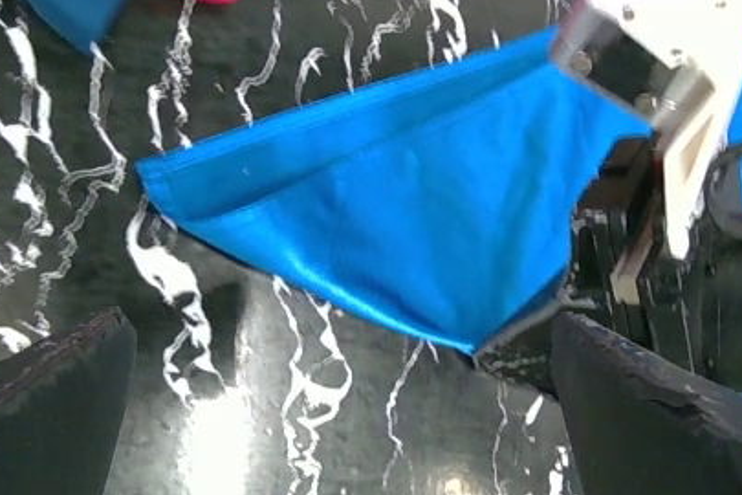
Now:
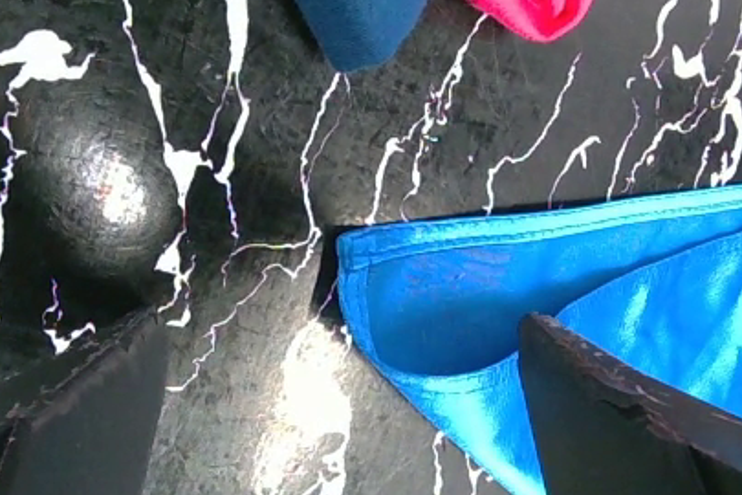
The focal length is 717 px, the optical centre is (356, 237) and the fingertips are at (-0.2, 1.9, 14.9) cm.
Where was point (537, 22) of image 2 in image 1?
out of view
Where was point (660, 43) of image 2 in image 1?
out of view
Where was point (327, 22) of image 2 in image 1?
[63, 27]
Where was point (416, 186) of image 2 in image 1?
[184, 113]
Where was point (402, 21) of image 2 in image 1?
[100, 9]
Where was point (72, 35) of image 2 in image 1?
out of view
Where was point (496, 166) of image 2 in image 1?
[242, 89]
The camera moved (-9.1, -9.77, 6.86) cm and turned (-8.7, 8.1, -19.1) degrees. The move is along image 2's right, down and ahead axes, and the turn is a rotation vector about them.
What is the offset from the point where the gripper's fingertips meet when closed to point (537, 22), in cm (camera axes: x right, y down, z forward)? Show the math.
Match in image 1: out of view, so can't triangulate
Depth by eye: about 17.6 cm
Right of the camera = (x - centre x) * depth / focal length = (537 - 356) * 17.6 / 717 = 4.4 cm
Down from the camera = (y - centre y) * depth / focal length = (22 - 237) * 17.6 / 717 = -5.3 cm
From the fingertips = (right, down, depth) - fingertips = (4.4, -5.3, 17.6) - (-0.2, 1.9, 14.9) = (4.6, -7.2, 2.7) cm
Between the fingers? no
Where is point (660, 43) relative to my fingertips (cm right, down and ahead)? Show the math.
Match in image 1: out of view, so can't triangulate
Depth by eye: about 21.0 cm
Right of the camera: about 9.0 cm
Down from the camera: about -5.8 cm
From the fingertips = (right, down, depth) - fingertips = (9.0, -5.8, 21.0) - (-0.2, 1.9, 14.9) = (9.2, -7.7, 6.1) cm
Between the fingers? no
